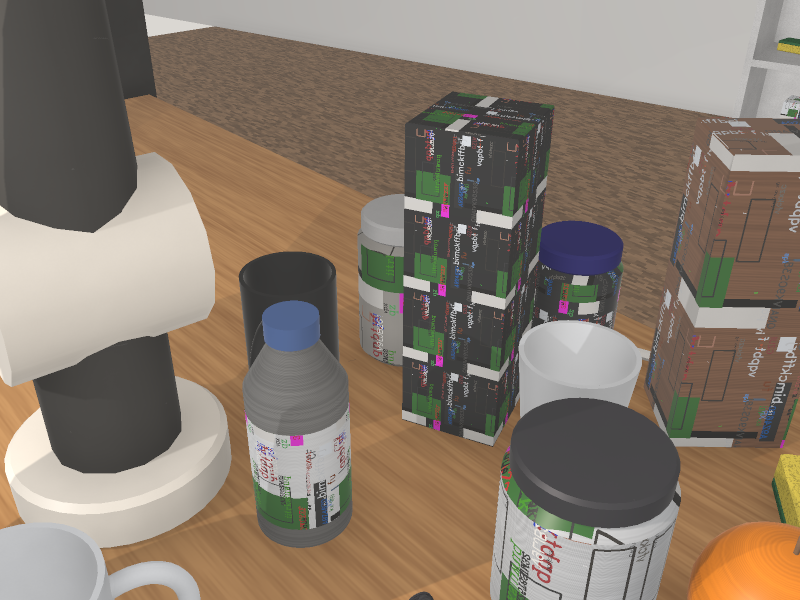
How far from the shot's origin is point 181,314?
44.5 cm

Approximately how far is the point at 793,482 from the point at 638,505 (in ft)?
0.617

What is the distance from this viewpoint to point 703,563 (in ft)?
1.289

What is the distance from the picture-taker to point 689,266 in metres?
0.511

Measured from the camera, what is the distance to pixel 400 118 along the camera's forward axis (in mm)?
3496

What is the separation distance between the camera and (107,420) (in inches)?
17.87

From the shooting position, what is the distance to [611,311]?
1.878 feet

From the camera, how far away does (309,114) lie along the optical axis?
11.601 feet

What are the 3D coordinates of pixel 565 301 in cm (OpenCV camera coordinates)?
(11.5, 0.1, 55.9)

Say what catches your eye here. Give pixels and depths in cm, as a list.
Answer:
- jar [584, 504]: 35.0 cm

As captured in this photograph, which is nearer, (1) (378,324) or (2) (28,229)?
(2) (28,229)

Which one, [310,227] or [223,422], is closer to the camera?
[223,422]

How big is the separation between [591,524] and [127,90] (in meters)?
1.097

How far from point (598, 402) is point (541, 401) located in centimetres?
4.7

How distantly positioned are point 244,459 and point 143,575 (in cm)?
18.1

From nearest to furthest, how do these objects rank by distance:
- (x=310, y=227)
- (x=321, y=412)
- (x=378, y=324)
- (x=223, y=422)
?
1. (x=321, y=412)
2. (x=223, y=422)
3. (x=378, y=324)
4. (x=310, y=227)

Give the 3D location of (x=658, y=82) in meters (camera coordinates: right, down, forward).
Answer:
(1.179, -0.992, 3.653)

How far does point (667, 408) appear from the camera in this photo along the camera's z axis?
0.550m
